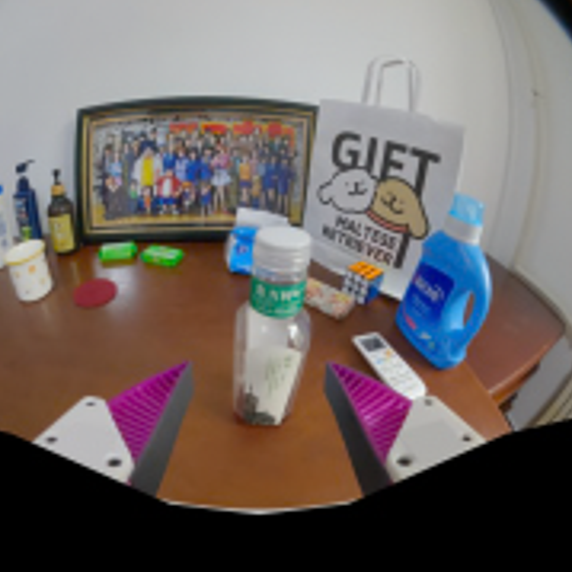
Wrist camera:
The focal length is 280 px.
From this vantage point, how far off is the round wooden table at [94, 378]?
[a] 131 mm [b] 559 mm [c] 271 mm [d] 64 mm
[c] 271 mm
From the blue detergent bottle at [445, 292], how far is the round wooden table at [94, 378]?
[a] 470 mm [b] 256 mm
[a] 470 mm
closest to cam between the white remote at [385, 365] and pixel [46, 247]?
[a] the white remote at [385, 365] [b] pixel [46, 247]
[a] the white remote at [385, 365]
